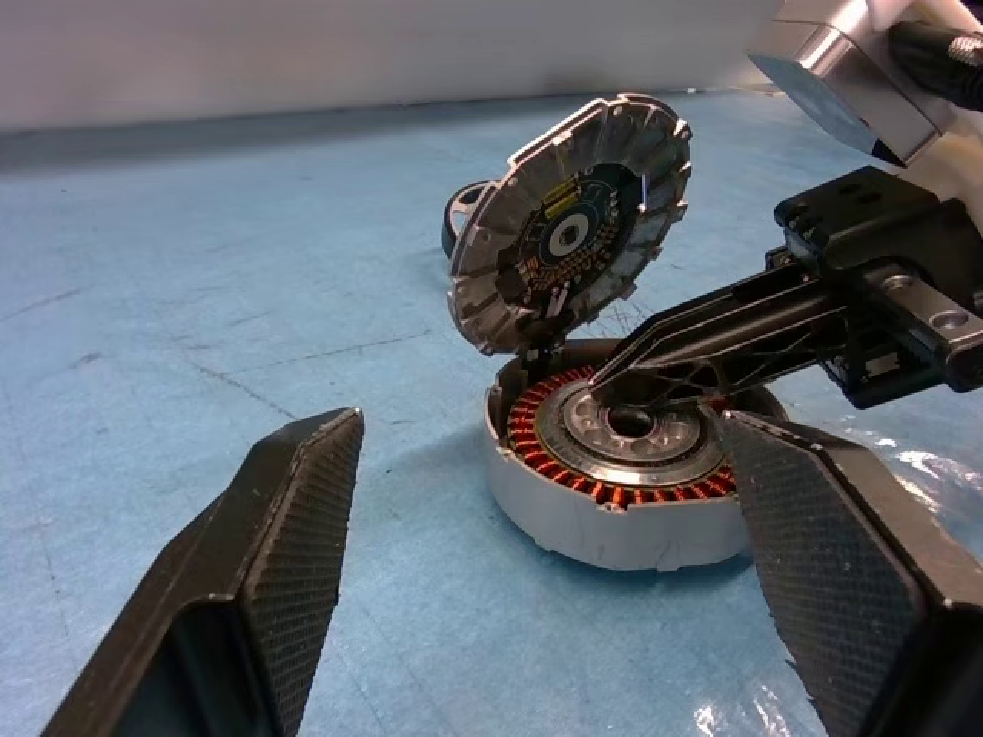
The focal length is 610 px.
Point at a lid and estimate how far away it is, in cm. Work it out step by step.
Position in the image: (558, 238)
Endpoints: (471, 342), (669, 107)
Size in the image = sqrt((669 - 471)^2 + (342 - 107)^2) = 307 px
Physical size ≈ 8.8 cm
Depth = focal length * physical size / size in the image = 610 * 8.8 / 307 = 17.5 cm
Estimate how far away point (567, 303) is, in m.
0.20
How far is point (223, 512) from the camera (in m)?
0.07
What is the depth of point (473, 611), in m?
0.18
